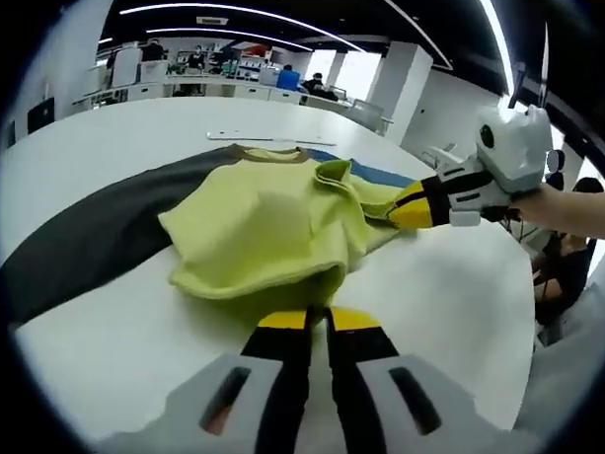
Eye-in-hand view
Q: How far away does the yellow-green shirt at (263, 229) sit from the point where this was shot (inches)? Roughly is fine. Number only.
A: 4
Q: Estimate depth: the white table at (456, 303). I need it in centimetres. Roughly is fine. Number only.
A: 16
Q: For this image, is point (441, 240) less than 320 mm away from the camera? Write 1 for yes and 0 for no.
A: 1
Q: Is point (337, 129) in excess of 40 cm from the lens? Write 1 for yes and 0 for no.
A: 1
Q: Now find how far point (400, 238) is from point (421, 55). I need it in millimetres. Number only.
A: 4705
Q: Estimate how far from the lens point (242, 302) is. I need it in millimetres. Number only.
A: 123
